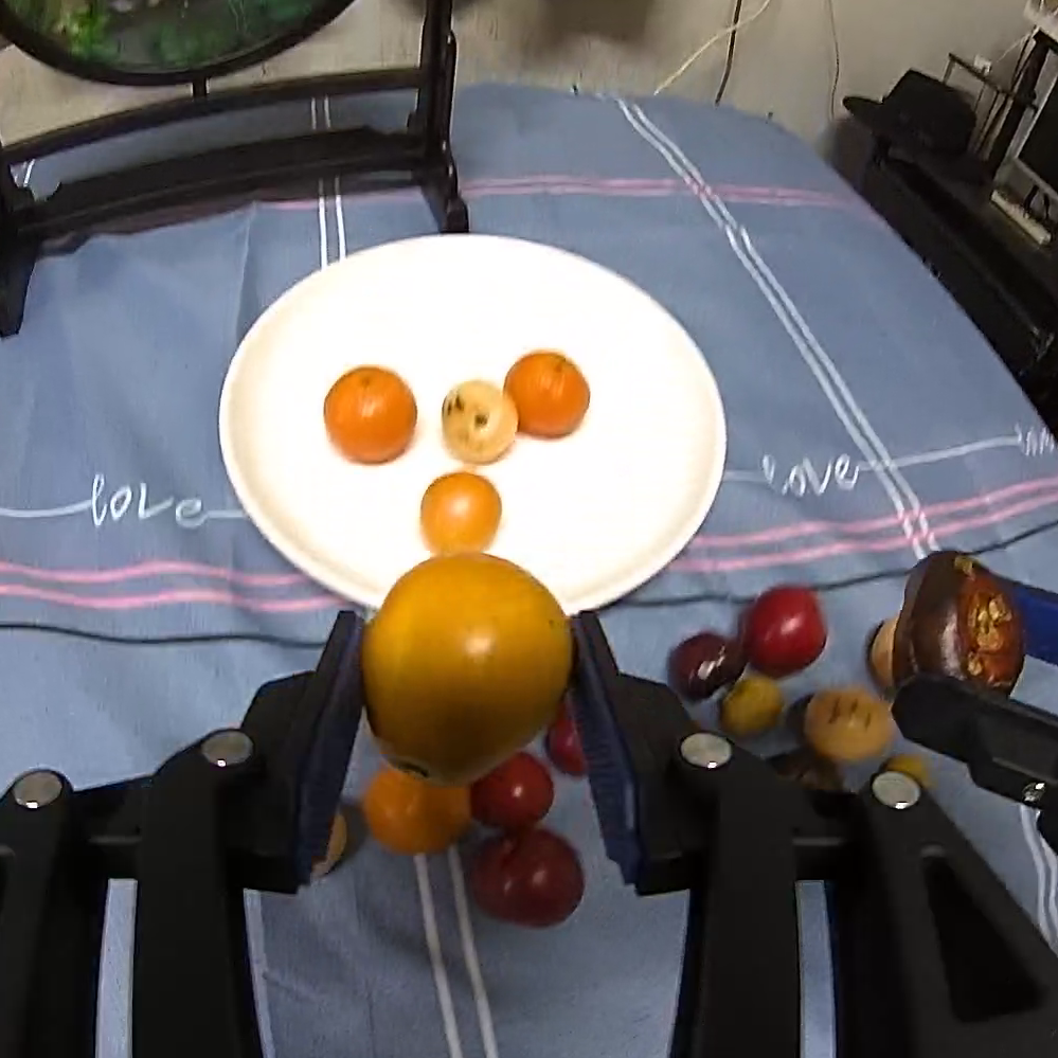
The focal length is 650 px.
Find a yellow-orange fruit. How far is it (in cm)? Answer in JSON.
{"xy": [465, 663], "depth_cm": 9.9}
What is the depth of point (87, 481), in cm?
30.0
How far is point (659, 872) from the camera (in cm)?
6.3
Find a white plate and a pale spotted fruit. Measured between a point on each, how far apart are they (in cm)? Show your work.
White plate: pixel (634, 382), depth ≈ 35.8 cm
Pale spotted fruit: pixel (481, 422), depth ≈ 30.5 cm
Offset in the image plane ≈ 9.2 cm
Depth offset = 35.8 - 30.5 = 5.3 cm
Straight-line distance = √(offset in the image plane² + depth offset²) = √(9.2² + 5.3²) = 10.6 cm
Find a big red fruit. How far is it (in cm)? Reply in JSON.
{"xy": [529, 875], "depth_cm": 19.0}
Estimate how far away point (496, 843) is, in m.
0.209
